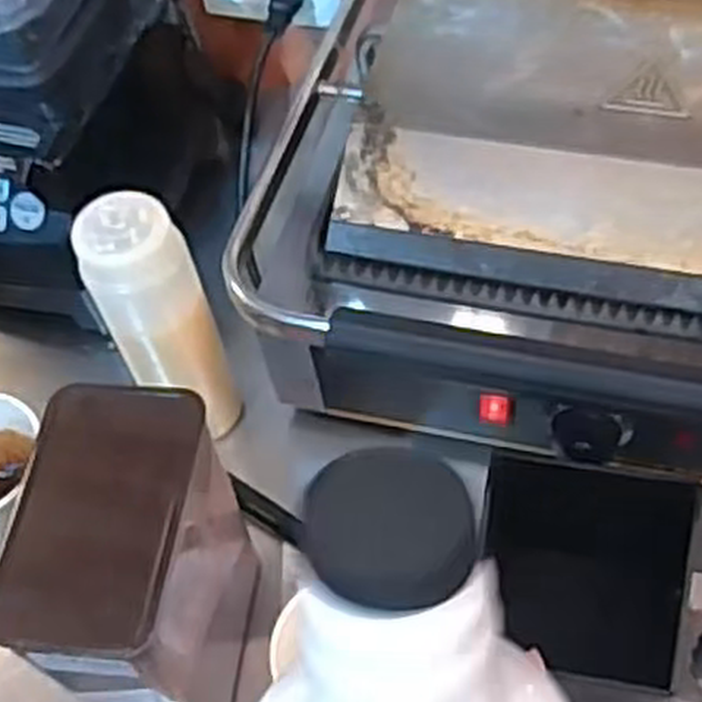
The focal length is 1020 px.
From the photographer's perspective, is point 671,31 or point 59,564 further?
point 671,31

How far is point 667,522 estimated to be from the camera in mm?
542

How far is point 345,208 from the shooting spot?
61.7 centimetres

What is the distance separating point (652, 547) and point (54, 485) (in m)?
0.32

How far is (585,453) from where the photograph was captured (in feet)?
2.04

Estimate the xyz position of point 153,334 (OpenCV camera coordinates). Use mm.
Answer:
(-120, -9, 634)

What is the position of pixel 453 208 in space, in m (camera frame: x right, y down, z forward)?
(0.060, -0.082, 0.602)

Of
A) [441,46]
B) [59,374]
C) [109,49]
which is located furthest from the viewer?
[59,374]

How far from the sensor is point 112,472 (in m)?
0.51

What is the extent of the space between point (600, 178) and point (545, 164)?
0.105 feet

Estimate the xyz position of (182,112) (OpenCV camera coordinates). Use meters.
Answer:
(-0.130, -0.185, 0.826)

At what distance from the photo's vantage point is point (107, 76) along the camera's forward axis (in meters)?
0.75

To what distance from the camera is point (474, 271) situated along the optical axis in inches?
23.58

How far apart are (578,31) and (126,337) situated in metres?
0.34

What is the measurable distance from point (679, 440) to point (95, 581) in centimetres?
35.8

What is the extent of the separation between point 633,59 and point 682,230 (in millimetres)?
123

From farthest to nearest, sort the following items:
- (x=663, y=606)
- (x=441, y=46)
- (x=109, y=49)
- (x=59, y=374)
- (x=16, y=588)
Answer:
(x=59, y=374)
(x=109, y=49)
(x=441, y=46)
(x=663, y=606)
(x=16, y=588)

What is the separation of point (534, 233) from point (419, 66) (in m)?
0.14

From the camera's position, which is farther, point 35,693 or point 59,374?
point 59,374

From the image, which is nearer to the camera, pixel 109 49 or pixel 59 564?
pixel 59 564

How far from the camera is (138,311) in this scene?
2.031 feet

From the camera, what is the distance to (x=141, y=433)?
52.4cm

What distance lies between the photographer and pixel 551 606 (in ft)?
1.84
